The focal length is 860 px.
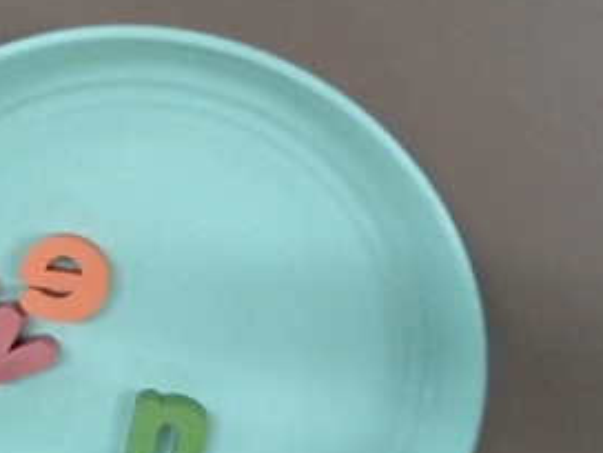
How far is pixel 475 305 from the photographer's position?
0.793 ft

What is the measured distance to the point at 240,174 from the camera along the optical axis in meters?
0.24

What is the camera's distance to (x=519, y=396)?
0.904 ft

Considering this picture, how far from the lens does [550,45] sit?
256mm

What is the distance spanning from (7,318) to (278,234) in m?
0.08

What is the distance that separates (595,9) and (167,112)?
0.409 ft

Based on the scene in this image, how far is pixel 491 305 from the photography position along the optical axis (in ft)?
0.88

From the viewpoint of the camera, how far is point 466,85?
255 mm

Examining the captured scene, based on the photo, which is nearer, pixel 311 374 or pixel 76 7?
pixel 76 7

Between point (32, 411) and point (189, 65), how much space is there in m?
0.11

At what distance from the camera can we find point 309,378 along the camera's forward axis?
0.26m

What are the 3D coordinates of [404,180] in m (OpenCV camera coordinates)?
(0.027, -0.012, 0.233)

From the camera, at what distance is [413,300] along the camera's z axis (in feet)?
0.82

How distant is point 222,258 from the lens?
24.9cm

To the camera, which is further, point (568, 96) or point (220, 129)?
point (568, 96)

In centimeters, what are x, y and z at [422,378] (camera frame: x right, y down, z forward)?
(3.5, 4.5, 25.7)

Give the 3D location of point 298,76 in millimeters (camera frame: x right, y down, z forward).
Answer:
(-1, -38, 222)

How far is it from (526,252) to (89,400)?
139 millimetres

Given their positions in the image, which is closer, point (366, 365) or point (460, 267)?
point (460, 267)

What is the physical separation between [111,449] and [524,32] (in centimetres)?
17.3

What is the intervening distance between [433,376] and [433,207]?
0.174 ft
